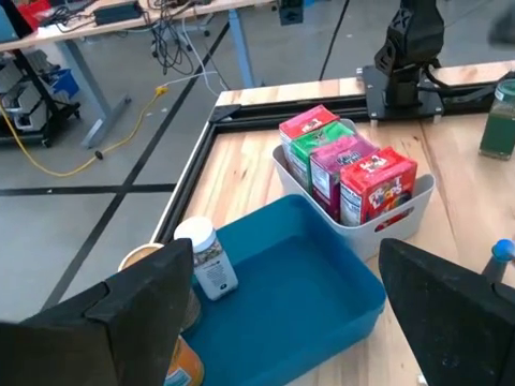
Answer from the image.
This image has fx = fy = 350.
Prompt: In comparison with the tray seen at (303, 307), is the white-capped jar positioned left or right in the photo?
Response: Left

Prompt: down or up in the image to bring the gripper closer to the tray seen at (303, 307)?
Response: Down

